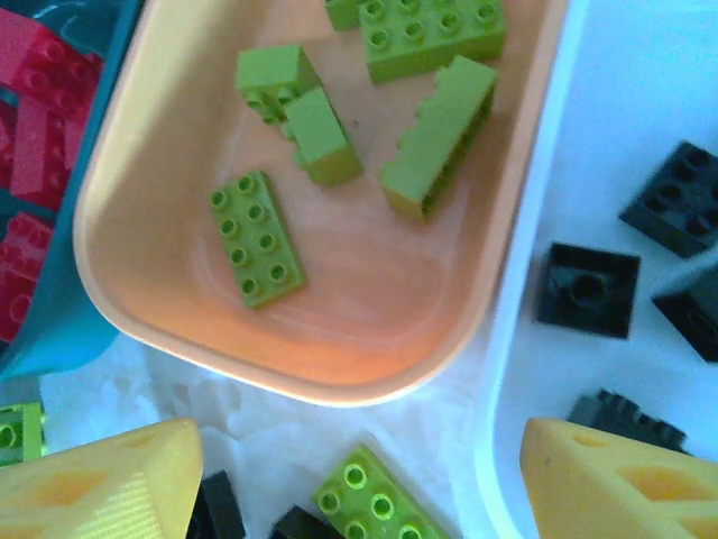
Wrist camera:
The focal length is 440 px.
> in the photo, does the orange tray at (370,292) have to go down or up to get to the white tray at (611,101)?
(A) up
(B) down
(A)
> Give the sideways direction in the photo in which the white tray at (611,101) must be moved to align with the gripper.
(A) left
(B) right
(A)
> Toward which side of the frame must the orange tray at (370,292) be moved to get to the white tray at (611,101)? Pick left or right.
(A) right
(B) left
(A)
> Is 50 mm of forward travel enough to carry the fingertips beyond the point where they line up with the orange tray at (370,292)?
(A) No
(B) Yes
(A)
